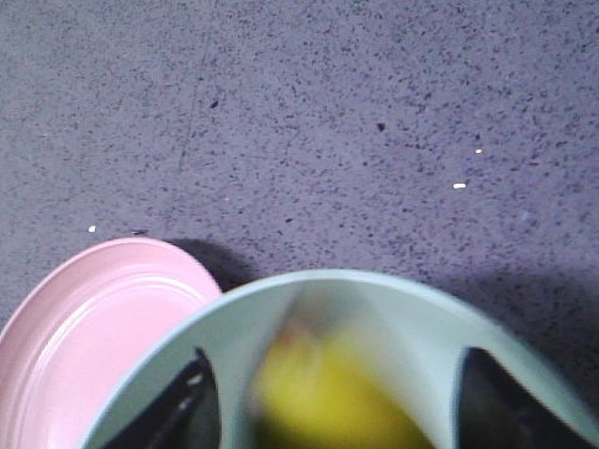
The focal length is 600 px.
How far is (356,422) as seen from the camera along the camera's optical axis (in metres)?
0.17

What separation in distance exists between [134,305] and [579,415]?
0.898 feet

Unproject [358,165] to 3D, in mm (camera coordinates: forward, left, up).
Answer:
(325, -32, 32)

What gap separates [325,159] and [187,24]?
192mm

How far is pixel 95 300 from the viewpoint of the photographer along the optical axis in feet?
1.23

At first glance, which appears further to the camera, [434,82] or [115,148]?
[115,148]

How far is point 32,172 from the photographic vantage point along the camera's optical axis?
0.49 metres

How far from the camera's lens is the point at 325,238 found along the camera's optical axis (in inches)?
12.49

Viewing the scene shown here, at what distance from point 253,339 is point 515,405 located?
125mm

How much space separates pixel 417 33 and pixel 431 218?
116 mm

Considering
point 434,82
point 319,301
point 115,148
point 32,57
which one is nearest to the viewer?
point 319,301

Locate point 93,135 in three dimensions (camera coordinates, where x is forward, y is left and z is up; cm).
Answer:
(46.6, 15.6, 6.7)

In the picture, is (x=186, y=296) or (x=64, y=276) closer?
(x=186, y=296)

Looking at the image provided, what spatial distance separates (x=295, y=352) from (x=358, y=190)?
143 millimetres

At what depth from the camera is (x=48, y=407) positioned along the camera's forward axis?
370mm

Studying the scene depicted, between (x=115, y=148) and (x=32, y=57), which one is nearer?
(x=115, y=148)

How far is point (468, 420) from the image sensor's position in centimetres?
10.6

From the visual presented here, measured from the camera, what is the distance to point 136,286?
36.1 centimetres

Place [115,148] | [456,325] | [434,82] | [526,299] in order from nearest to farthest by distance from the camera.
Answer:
[456,325]
[526,299]
[434,82]
[115,148]

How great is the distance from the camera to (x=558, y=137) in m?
0.27

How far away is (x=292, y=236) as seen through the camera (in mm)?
330

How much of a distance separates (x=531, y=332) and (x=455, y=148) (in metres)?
0.10

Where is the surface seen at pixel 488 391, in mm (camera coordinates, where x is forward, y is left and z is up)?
(96, -31, -27)
